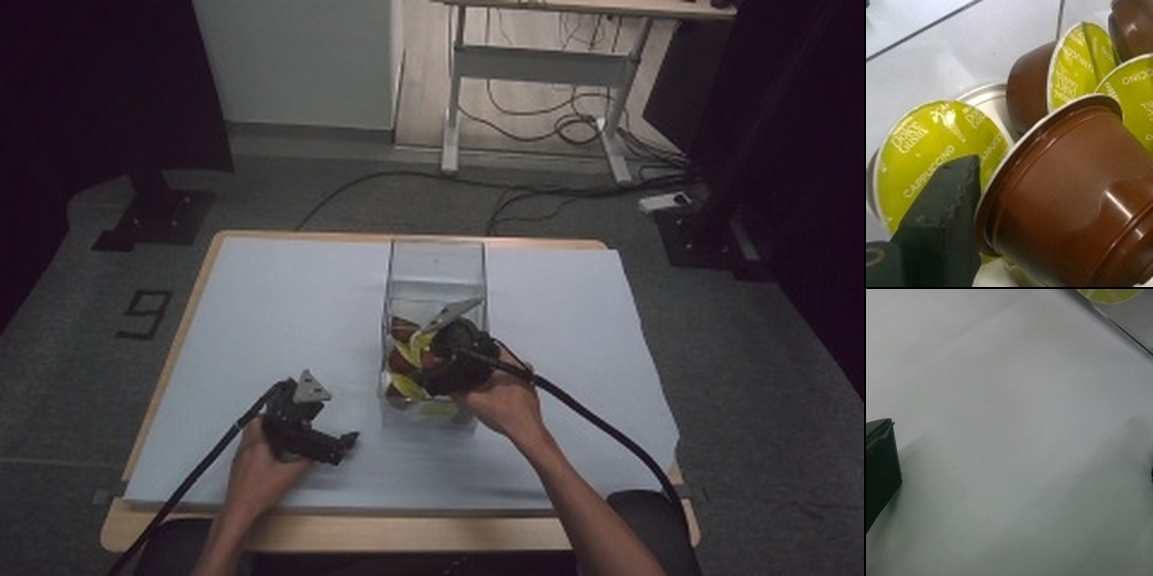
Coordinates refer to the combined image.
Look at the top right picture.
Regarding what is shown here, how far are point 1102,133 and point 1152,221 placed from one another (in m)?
0.02

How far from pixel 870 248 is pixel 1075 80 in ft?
0.29

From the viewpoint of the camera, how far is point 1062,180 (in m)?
0.08

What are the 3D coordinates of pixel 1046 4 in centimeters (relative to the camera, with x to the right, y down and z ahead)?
(2.4, -8.8, 24.9)

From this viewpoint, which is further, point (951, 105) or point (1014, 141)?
point (1014, 141)

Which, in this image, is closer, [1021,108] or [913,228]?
[913,228]

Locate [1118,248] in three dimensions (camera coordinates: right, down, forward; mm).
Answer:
(22, 21, 77)

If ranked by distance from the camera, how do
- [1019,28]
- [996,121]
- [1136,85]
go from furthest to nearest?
[1019,28]
[996,121]
[1136,85]

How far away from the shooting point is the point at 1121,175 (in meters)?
0.08

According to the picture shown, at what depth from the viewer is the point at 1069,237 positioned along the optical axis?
79 millimetres

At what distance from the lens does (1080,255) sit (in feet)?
0.26

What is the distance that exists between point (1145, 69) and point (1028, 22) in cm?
13.6

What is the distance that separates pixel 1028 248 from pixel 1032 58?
0.264 ft

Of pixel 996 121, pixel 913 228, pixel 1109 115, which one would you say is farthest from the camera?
pixel 996 121

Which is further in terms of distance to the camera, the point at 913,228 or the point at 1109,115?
the point at 1109,115

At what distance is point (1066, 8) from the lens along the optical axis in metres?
0.16

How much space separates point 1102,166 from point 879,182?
0.06 m

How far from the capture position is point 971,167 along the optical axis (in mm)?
93

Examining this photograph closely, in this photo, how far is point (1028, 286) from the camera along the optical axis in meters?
0.11

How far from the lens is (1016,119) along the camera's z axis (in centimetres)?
14.7

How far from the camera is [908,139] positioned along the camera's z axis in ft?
0.38

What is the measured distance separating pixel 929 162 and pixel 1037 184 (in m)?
0.05

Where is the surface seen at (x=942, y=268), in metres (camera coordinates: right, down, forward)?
(-0.012, 0.022, 0.069)
